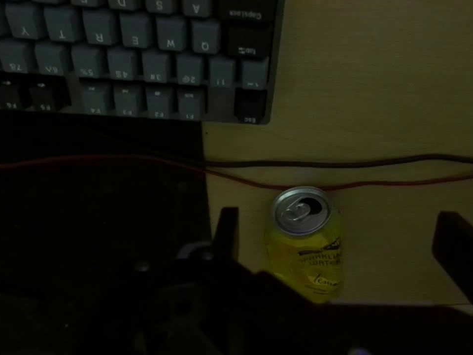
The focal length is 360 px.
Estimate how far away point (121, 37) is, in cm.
22.5
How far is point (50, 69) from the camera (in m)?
0.226
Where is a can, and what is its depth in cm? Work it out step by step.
Position in the image: (304, 261)
Edges: (265, 246), (342, 244)
Size in the image = sqrt((342 - 265)^2 + (246 - 244)^2) = 77 px
Real size ≈ 6.8 cm
Distance = focal length * real size / size in the image = 360 * 6.8 / 77 = 31.8 cm
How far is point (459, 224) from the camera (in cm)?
14.2
